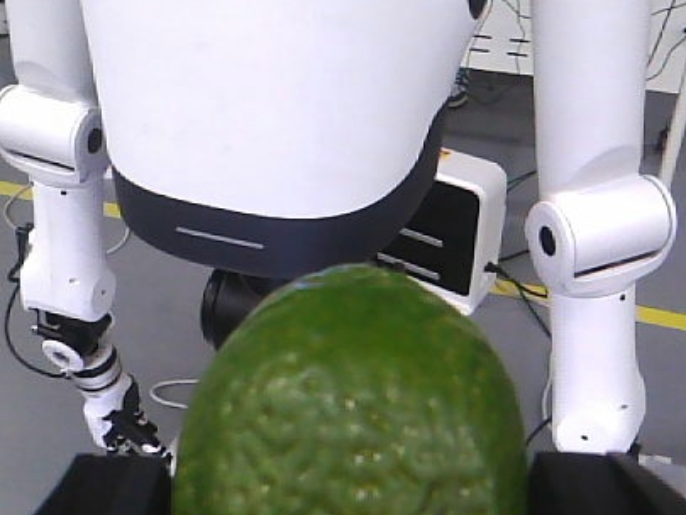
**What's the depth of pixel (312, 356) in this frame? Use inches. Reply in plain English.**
Pixel (312, 356) is at a depth of 4.1in.

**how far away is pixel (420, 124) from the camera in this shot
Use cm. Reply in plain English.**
From where the picture was taken, pixel (420, 124) is about 64.4cm away.

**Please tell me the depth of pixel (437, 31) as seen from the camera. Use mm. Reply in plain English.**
Pixel (437, 31) sits 597mm from the camera.

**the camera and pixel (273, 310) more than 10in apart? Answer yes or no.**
no

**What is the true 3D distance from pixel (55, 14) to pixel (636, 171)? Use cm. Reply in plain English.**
The real-world distance between pixel (55, 14) and pixel (636, 171) is approximately 51.4cm.

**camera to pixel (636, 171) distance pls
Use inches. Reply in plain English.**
The camera is separated from pixel (636, 171) by 25.8in.

